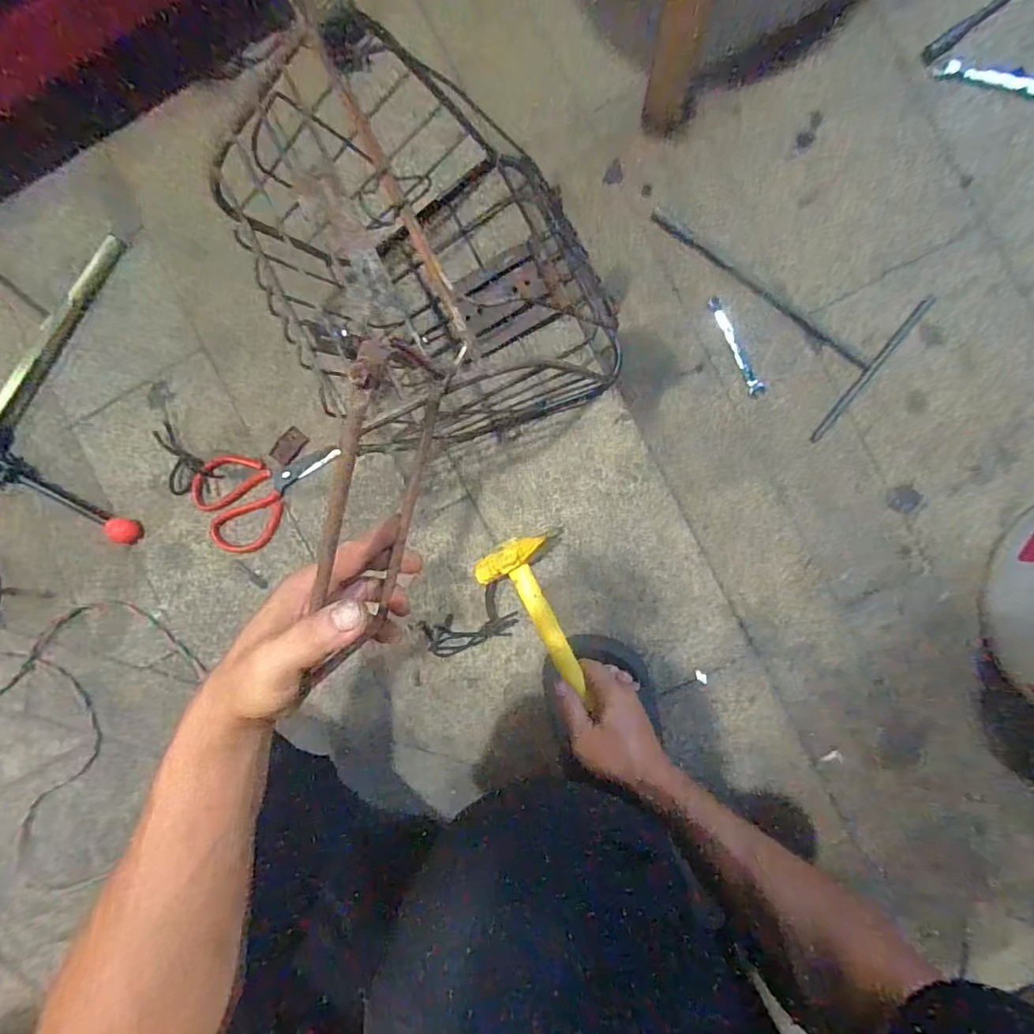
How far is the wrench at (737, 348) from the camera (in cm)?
54.5
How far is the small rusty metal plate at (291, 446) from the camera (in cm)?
59.3
